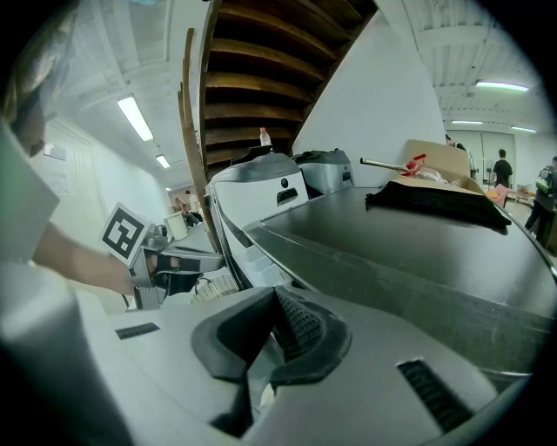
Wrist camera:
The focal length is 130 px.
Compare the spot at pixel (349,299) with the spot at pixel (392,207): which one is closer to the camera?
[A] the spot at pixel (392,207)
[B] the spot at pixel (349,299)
B
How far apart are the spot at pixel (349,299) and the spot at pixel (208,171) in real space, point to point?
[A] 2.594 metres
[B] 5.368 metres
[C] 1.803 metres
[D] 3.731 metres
C
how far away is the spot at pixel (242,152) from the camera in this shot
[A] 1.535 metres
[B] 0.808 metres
A
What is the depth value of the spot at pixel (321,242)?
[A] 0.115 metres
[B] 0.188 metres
B
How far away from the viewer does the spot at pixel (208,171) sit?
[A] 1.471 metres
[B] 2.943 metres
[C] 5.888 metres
A
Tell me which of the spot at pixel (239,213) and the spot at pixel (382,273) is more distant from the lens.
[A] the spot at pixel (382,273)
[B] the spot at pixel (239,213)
B
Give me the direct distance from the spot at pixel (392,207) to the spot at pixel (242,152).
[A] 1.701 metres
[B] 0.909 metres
A
